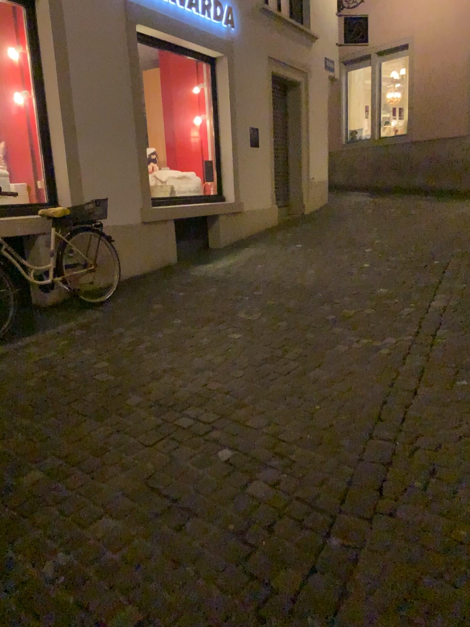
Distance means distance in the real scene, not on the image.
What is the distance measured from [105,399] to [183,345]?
0.85 m

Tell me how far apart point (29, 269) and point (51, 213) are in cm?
56

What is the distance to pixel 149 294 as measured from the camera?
16.3ft

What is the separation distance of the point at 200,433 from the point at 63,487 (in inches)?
26.8

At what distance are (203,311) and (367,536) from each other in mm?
2746

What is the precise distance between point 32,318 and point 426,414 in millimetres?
3152

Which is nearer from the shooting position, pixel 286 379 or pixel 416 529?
pixel 416 529

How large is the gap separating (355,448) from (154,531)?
0.99 metres

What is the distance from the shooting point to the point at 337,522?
76.7 inches

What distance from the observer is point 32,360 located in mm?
3523

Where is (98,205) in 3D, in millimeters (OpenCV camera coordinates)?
(-1276, -945, 4863)

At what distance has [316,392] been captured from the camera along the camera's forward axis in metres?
2.94

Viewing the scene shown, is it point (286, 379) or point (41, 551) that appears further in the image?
point (286, 379)

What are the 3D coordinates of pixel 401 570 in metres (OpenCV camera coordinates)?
(0.55, 0.86, 1.69)

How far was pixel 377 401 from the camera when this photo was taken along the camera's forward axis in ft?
9.14

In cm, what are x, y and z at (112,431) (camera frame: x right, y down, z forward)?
(-61, 63, 262)

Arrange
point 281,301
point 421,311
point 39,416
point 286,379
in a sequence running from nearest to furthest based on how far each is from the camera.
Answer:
1. point 39,416
2. point 286,379
3. point 421,311
4. point 281,301

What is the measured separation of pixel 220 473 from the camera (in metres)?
2.27

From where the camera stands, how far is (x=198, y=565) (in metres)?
1.78

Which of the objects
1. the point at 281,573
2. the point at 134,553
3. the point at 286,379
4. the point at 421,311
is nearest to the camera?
the point at 281,573

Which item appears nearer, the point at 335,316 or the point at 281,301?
the point at 335,316

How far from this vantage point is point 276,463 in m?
2.32

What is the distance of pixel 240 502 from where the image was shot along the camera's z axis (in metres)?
2.08
